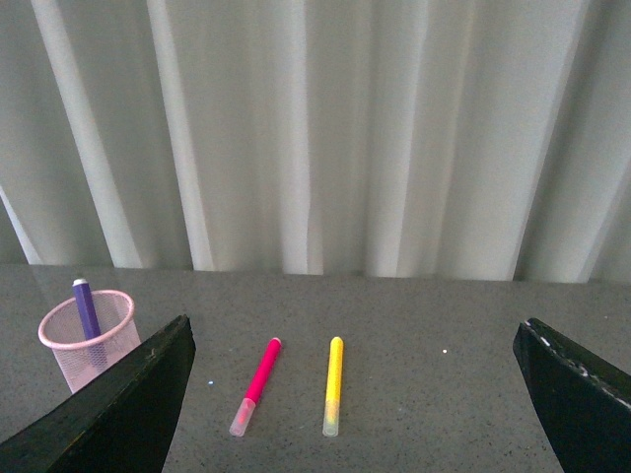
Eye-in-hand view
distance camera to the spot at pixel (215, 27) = 49.4 cm.
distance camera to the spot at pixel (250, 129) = 58.8 cm.
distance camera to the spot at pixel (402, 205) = 58.3 cm.
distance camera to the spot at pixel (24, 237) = 66.2 cm.
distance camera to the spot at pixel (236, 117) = 56.7 cm.
